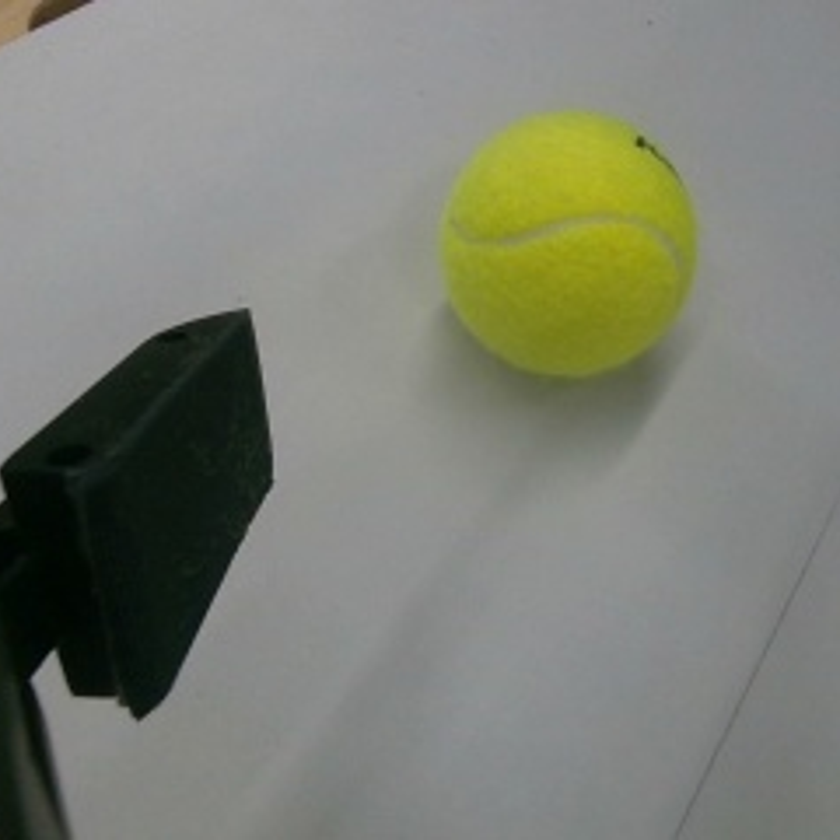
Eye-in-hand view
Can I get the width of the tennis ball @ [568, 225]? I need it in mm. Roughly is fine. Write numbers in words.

sixty-one millimetres

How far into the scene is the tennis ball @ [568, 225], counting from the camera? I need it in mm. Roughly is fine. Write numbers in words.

one hundred sixty-nine millimetres

